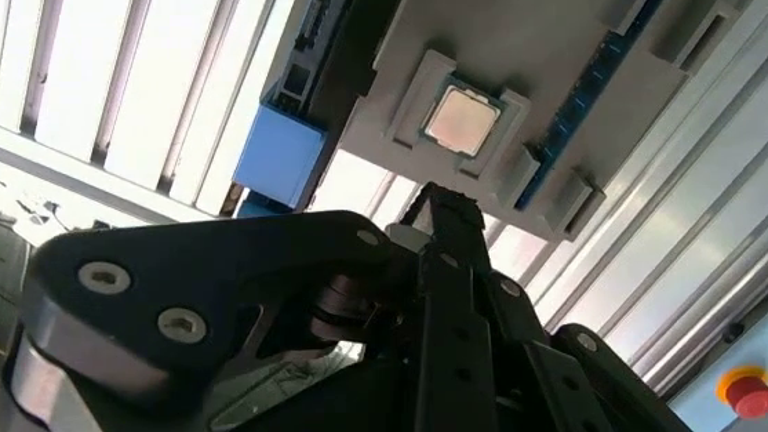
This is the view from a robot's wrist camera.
Determine the physical width of the red button. [mm] Probably around 30 mm.
